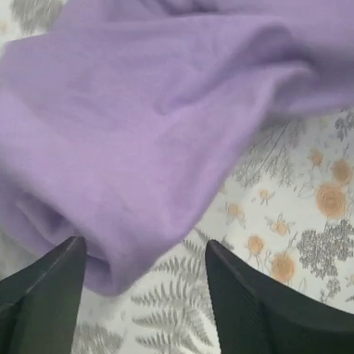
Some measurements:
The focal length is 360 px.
- Determine how far the end effector tips are from the shirt near (162, 107). In millimeters, please. No need to be exact. Just the number.
= 169
